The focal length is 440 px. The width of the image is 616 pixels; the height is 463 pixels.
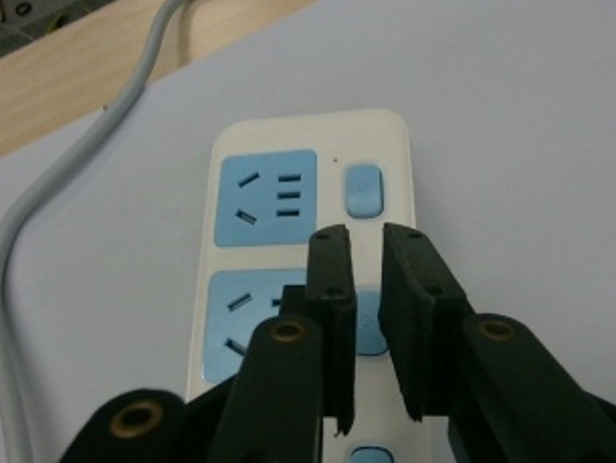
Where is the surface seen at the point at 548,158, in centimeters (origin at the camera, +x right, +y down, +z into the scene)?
(9.3, -2.8, 16.5)

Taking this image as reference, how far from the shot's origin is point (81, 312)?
0.593ft

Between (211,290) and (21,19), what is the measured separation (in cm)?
154.7

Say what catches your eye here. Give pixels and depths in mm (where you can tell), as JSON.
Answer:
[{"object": "grey round cable", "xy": [53, 191]}, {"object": "blue socket panel", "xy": [265, 199], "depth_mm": 147}, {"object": "blue switch", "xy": [368, 326], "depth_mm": 126}]

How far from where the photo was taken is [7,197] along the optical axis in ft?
0.689

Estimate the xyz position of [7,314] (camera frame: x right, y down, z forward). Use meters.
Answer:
(-0.125, 0.035, 0.187)

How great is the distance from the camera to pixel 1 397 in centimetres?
16.1

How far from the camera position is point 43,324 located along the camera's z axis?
182 mm

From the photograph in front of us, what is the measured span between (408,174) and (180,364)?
0.353ft

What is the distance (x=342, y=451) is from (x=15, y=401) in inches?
4.86

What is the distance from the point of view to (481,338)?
0.066 meters

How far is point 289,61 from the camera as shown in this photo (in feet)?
0.676

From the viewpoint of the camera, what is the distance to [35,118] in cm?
25.6

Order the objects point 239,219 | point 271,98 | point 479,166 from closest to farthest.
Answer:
point 239,219 < point 479,166 < point 271,98

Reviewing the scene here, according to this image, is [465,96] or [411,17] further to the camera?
[411,17]

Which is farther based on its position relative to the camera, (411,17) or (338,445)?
(411,17)

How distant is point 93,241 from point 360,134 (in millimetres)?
124

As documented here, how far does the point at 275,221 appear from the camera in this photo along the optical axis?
0.472 ft
